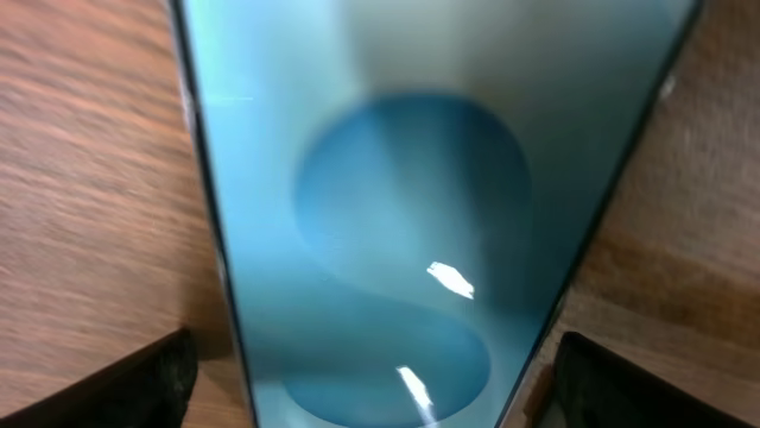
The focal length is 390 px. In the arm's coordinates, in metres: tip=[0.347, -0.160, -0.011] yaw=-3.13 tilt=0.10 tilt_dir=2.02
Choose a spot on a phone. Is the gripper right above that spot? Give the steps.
Phone: pixel (416, 126)
Going straight down, the gripper lands at: (376, 349)
Offset right in the image ~ 0.006 m
Offset up in the image ~ 0.057 m
Image right, in the arm's axes = (cos(yaw), sin(yaw)) = (cos(-3.13), sin(-3.13)) = (-1.000, -0.012)
Image up, in the arm's axes = (-sin(yaw), cos(yaw)) = (0.012, -1.000)
Move = offset right * image right + offset up * image up = 0.006 * (-1.000, -0.012) + 0.057 * (0.012, -1.000) = (-0.005, -0.057) m
Goal = tip + move = (0.347, -0.160) + (-0.005, -0.057) = (0.342, -0.217) m
Length of the move = sqrt((-0.005)**2 + (-0.057)**2) = 0.057 m
Lined up (within 0.02 m)? 0.057 >= 0.02, so no
